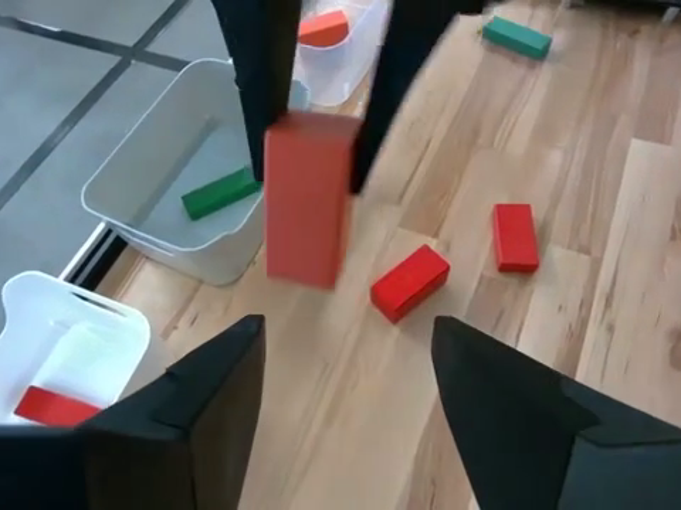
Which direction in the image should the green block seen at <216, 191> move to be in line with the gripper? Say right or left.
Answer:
Right.
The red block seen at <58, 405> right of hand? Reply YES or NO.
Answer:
NO.
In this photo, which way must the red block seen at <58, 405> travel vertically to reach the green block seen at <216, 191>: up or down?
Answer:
Up.
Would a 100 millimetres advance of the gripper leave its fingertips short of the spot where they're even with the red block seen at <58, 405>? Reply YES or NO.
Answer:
YES.
